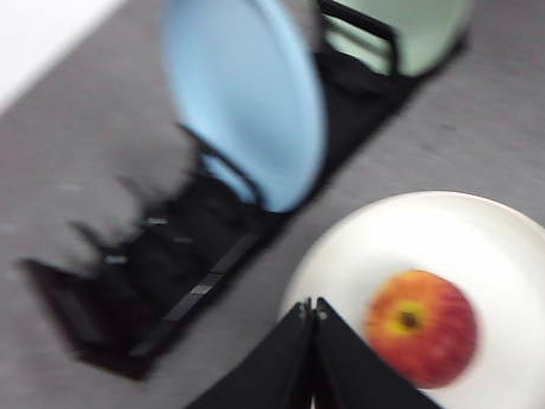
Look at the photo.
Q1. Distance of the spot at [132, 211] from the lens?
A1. 552 mm

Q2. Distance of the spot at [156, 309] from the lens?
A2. 454 mm

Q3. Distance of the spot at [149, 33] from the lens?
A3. 701 mm

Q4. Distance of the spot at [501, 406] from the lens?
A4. 328 mm

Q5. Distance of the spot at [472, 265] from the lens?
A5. 378 mm

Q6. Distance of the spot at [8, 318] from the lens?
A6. 546 mm

